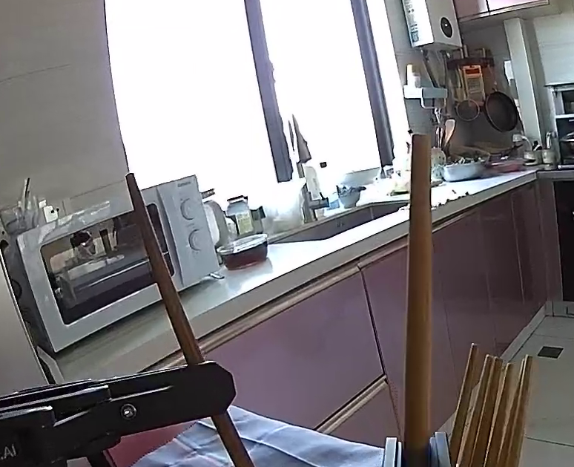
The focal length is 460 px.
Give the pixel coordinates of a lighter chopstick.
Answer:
(417, 300)

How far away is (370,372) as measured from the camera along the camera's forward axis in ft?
3.715

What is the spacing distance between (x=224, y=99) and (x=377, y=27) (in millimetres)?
1043

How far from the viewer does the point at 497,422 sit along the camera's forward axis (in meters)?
0.175

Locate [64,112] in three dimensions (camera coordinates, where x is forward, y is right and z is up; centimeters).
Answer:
(120.6, -66.9, 38.2)

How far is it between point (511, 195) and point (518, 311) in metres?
0.535

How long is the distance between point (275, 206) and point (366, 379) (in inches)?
29.53

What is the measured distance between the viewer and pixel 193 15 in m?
1.625

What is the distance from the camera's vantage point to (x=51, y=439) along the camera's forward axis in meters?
0.102

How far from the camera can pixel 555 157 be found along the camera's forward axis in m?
2.236

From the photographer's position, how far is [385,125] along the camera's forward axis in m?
2.367

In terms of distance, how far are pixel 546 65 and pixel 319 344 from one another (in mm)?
2305

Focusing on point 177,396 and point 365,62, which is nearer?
point 177,396

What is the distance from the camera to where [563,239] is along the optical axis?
1.963 metres

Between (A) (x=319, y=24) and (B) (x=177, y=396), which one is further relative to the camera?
(A) (x=319, y=24)

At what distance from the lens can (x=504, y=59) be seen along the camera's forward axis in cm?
245.7

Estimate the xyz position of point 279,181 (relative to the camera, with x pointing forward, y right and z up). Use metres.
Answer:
(1.887, -0.034, 0.214)

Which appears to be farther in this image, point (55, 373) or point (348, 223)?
point (348, 223)
